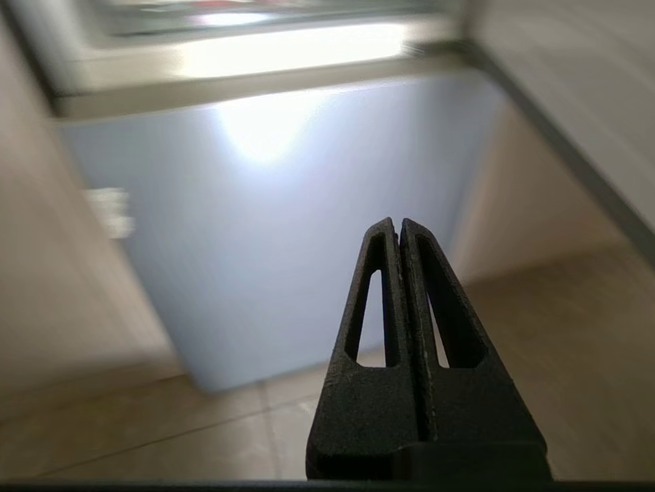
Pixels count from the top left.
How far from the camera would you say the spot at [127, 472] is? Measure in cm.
The spot at [127, 472] sits about 99.7 cm away.
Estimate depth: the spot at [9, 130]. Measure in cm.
60.7 cm.
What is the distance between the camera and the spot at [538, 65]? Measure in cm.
About 47.8 cm from the camera.
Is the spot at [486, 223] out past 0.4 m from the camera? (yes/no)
yes
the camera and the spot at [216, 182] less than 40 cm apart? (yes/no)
no
